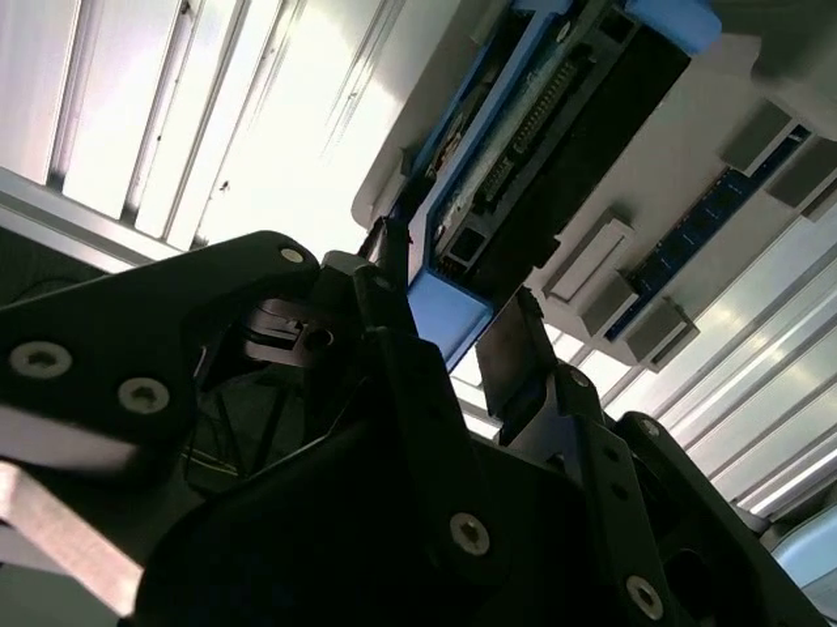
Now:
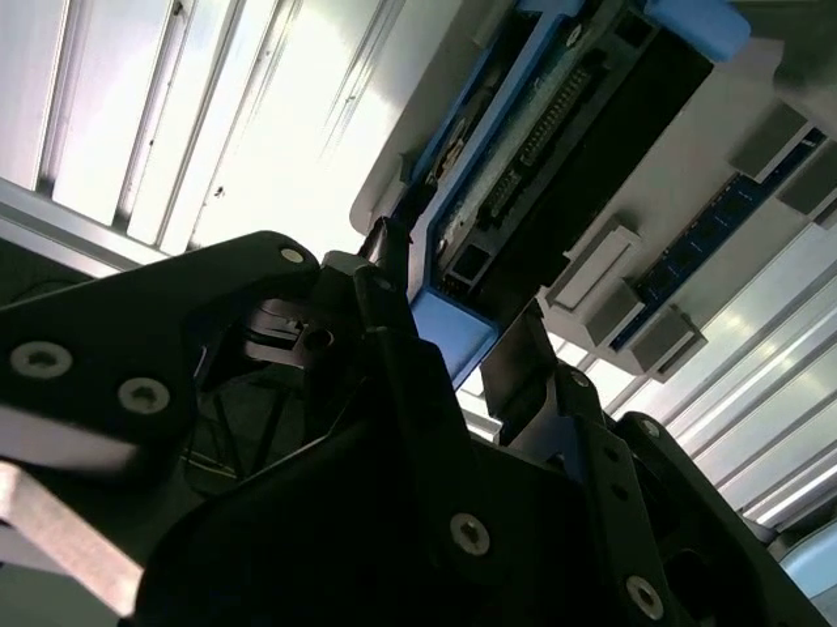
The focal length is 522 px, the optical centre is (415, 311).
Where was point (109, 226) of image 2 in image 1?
[117, 220]
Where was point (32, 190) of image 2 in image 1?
[42, 183]
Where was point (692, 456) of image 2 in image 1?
[687, 449]
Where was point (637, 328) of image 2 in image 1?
[631, 319]
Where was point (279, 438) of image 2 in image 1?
[279, 436]
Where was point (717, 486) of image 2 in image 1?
[711, 478]
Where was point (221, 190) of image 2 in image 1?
[226, 184]
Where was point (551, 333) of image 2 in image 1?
[548, 327]
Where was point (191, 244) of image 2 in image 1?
[197, 238]
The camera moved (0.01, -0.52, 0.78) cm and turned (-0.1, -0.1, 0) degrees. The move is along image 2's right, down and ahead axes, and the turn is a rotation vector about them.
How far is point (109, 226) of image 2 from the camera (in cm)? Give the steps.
Same point in image 1: (117, 220)
Lens distortion: small
With the camera's turn undone = (117, 220) rotated by (0.1, 0.1, 0) degrees = (118, 219)
Parallax in x = 118 - 109 = 9 px, too small to triangulate
Depth by eye ≈ 28.1 cm
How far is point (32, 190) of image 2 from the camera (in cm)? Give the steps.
Same point in image 1: (42, 183)
Lens distortion: small
With the camera's turn undone = (42, 183) rotated by (0.1, 0.1, 0) degrees = (43, 182)
Parallax in x = 43 - 32 = 11 px
Pixels from centre = 43 - 415 = -372 px
Depth = (focal length · move right - pixels from centre · move ahead) / parallax = (522 · 0.01 - (-372) · 0.78) / 11 = (5.22 - (-290.16)) / 11 = 295.38 / 11 = 26.9 cm
